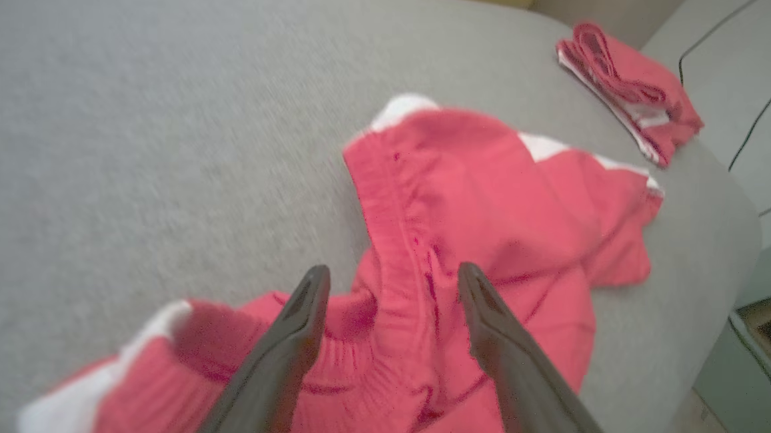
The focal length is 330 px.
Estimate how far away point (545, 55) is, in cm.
36.2
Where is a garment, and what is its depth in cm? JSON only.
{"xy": [633, 83], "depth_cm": 31.7}
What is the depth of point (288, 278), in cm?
13.7
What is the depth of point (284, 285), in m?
0.135
